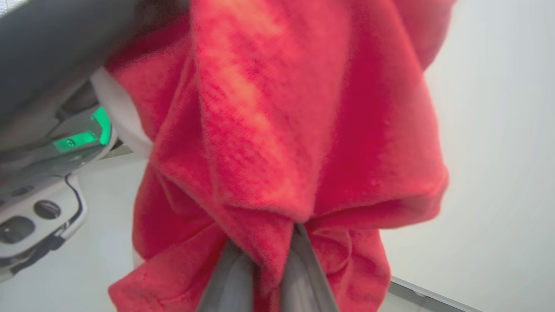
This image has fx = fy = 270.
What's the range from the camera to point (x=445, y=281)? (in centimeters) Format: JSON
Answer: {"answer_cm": 67.9}
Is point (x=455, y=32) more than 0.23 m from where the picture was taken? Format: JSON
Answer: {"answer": true}
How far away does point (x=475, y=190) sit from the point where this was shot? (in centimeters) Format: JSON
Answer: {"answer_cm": 59.2}
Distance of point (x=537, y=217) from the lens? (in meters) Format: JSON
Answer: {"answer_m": 0.543}
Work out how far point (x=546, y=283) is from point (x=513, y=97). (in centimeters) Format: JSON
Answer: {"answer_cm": 39.2}
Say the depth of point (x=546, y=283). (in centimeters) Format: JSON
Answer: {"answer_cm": 56.0}
